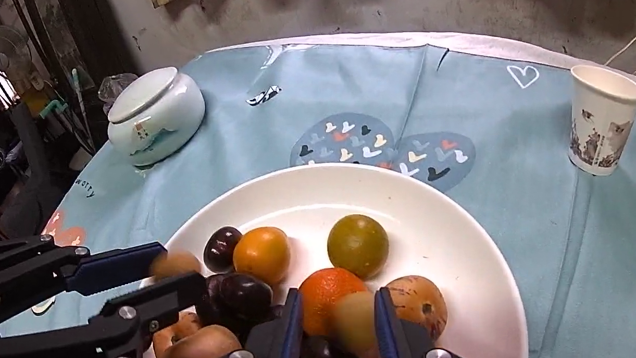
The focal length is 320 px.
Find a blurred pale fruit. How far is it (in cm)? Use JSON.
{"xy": [357, 320], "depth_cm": 13.9}
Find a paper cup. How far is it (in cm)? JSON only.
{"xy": [600, 122], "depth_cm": 18.2}
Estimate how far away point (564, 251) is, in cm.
18.5
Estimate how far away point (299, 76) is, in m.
0.382
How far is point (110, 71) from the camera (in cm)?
107.3
